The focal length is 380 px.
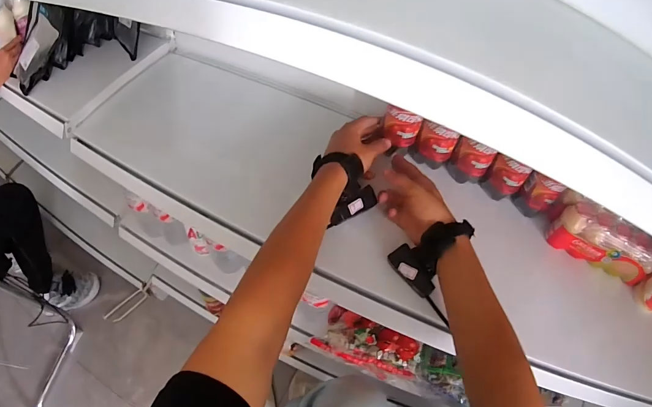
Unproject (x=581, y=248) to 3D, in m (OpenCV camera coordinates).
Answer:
(0.412, 0.075, 0.505)

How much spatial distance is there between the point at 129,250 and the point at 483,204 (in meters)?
0.996

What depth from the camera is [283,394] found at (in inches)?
40.94

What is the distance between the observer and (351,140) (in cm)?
53.1

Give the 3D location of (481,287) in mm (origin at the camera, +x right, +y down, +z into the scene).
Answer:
(166, 92, 373)

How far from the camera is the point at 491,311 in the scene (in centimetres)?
35.3

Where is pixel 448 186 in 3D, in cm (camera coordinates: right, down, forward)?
(20.2, -2.8, 59.9)

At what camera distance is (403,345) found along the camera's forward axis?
23.86 inches

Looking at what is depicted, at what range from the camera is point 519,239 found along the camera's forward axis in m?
0.559

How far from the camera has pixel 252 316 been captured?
307 mm

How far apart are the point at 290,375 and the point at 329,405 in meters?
0.560

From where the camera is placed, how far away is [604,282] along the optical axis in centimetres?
50.2

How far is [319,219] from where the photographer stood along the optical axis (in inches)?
16.47

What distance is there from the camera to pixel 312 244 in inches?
15.66

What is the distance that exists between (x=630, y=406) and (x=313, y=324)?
612 mm
